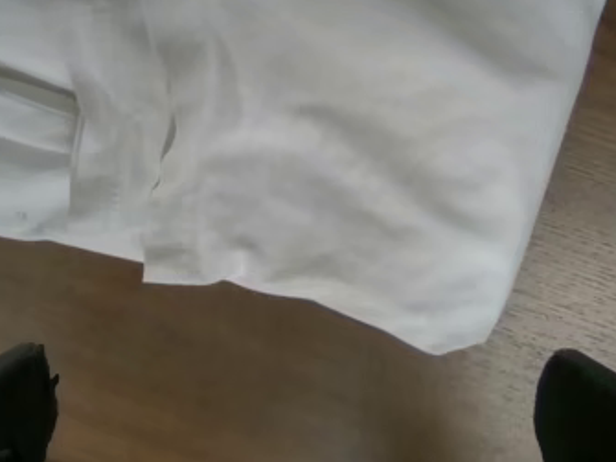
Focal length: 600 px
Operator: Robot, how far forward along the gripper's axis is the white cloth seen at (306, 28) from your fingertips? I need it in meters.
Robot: Something like 0.126 meters.
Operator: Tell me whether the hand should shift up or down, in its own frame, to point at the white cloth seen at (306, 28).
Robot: Go up.
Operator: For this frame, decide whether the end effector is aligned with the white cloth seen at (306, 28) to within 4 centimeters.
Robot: Yes.
